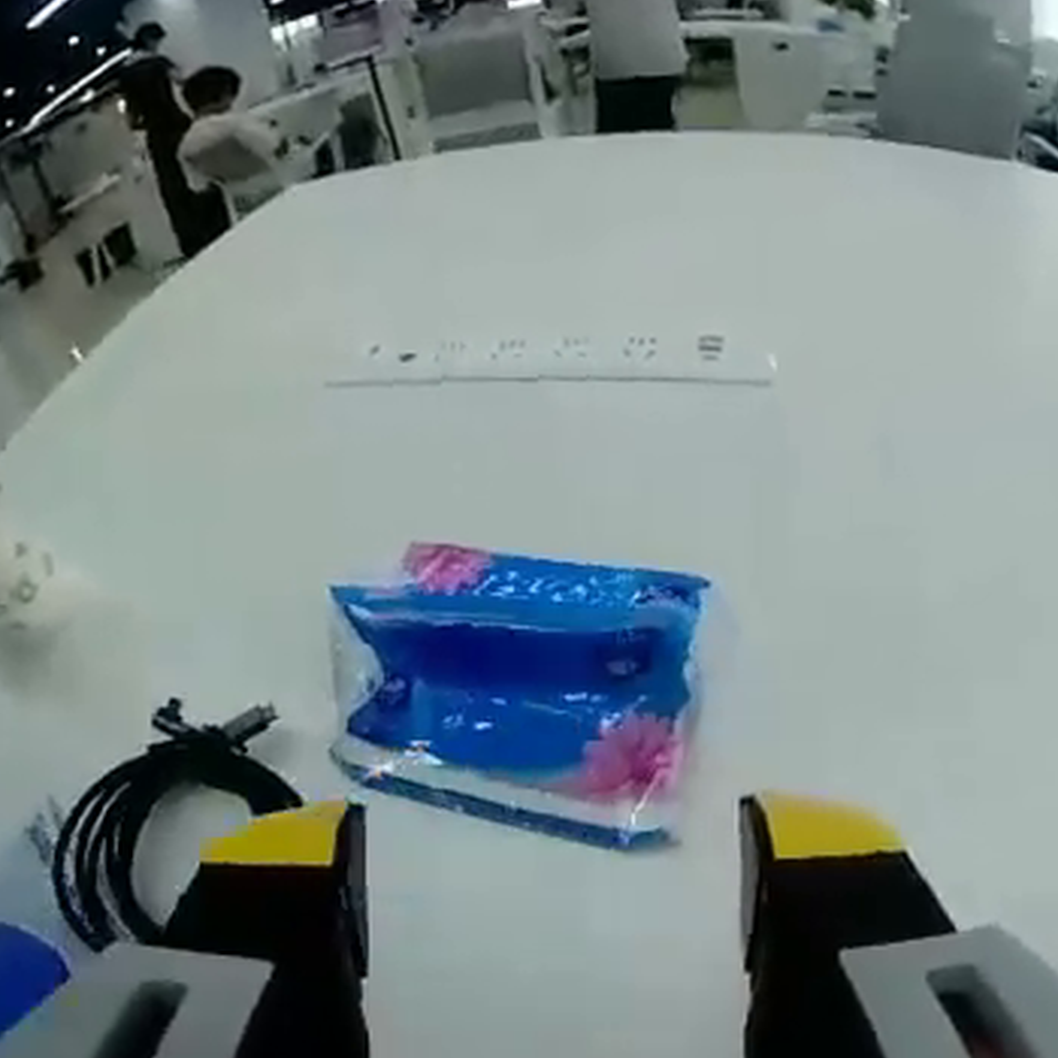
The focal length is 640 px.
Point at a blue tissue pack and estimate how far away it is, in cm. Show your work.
Position in the image: (524, 690)
Opposite edges: (493, 817), (524, 556)
Apparent size = √((524 - 493)² + (817 - 556)²) = 263 px
Actual size ≈ 9.2 cm
Distance from the camera = focal length · actual size / apparent size = 640 · 9.2 / 263 = 22.4 cm
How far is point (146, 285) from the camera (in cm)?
319.3
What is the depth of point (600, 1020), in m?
0.151
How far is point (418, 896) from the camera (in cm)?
18.7
